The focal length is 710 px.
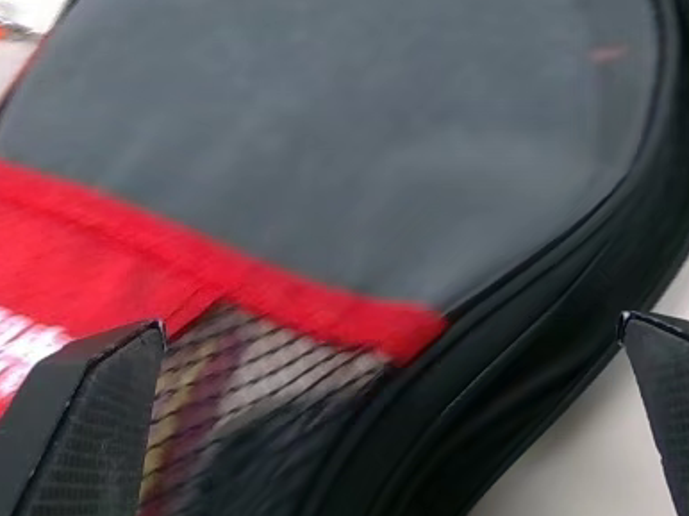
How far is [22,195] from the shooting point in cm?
16.4

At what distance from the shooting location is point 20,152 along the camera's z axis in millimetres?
183

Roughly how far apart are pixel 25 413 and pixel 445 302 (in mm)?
88

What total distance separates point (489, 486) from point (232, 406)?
55 mm

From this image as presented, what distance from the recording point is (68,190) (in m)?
0.16

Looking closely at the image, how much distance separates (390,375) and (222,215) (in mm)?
58

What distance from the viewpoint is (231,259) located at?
147 mm

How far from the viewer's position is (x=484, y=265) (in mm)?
144

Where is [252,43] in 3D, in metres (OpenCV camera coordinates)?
(-0.025, -0.058, 0.191)

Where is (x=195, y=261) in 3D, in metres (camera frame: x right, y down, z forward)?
(-0.031, 0.001, 0.148)

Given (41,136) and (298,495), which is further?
(41,136)

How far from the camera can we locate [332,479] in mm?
124

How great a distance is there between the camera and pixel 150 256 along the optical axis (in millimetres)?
150

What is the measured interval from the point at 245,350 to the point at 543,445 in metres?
0.07

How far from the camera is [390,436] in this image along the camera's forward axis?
0.421 ft

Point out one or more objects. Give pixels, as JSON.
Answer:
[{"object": "striped wooden handle", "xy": [195, 391]}]
